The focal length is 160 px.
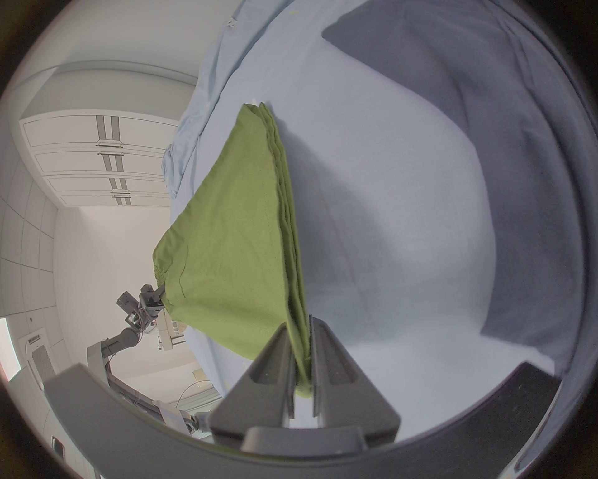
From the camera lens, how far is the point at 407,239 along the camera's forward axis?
0.253 ft

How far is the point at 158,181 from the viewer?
131.0 cm

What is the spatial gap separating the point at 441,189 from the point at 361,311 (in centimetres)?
8.5

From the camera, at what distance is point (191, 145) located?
46.2 centimetres

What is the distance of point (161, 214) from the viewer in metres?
2.02

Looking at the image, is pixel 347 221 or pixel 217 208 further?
pixel 217 208

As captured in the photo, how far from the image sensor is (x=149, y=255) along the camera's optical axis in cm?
208.4

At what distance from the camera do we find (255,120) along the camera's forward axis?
0.14m

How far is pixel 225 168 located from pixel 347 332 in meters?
0.23

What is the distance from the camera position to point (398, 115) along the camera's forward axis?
0.07 meters

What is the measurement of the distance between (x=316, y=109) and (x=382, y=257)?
5.03 inches

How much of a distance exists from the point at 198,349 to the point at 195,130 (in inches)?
33.19

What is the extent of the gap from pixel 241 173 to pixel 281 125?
0.07m

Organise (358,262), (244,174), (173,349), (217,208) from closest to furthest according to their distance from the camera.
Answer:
(358,262) → (244,174) → (217,208) → (173,349)

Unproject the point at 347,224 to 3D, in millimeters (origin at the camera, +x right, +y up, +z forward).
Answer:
(32, 10, 102)

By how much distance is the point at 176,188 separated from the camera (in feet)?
2.25

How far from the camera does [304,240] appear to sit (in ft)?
0.42

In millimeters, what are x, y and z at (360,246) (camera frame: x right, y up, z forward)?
(39, -4, 97)

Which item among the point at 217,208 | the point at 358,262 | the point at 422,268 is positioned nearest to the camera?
the point at 422,268

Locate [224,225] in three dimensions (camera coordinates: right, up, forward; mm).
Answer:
(-93, 18, 191)

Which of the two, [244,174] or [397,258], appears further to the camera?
[244,174]

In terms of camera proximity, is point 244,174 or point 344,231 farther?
point 244,174

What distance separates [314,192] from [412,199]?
0.07 metres
